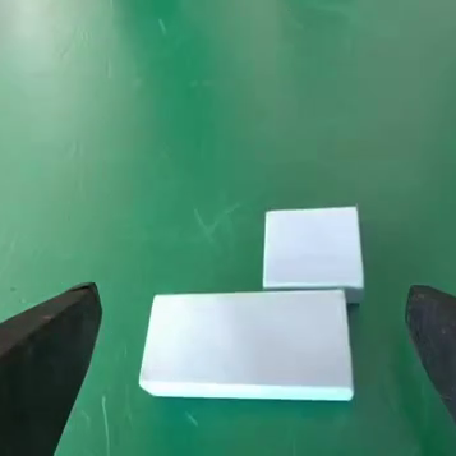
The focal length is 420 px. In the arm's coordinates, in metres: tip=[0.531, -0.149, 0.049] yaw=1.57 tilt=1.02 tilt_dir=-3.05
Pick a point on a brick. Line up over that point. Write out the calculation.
Brick: pixel (247, 344)
Where the gripper would land: (259, 316)
Error right in the image ≈ -0.004 m
Error up in the image ≈ -0.007 m
Image right, in the arm's axes = (cos(yaw), sin(yaw)) = (cos(1.57), sin(1.57)) = (0.001, 1.000)
Image up, in the arm's axes = (-sin(yaw), cos(yaw)) = (-1.000, 0.001)
Move = error right · image right + error up · image up = -0.004 · (0.001, 1.000) + (-0.007) · (-1.000, 0.001) = (0.007, -0.004) m
Target = tip + move = (0.531, -0.149) + (0.007, -0.004) = (0.538, -0.153) m
Distance to move = √(0.007² + (-0.004)²) = 0.008 m
Already lined up (within 0.02 m)? 0.008 < 0.02, so yes
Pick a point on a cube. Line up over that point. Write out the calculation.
Cube: pixel (313, 247)
Where the gripper would land: (259, 316)
Error right in the image ≈ 0.018 m
Error up in the image ≈ 0.021 m
Image right, in the arm's axes = (cos(yaw), sin(yaw)) = (cos(1.57), sin(1.57)) = (0.001, 1.000)
Image up, in the arm's axes = (-sin(yaw), cos(yaw)) = (-1.000, 0.001)
Move = error right · image right + error up · image up = 0.018 · (0.001, 1.000) + 0.021 · (-1.000, 0.001) = (-0.021, 0.018) m
Target = tip + move = (0.531, -0.149) + (-0.021, 0.018) = (0.510, -0.131) m
Distance to move = √((-0.021)² + 0.018²) = 0.028 m
Already lined up (within 0.02 m)? 0.028 ≥ 0.02, so no
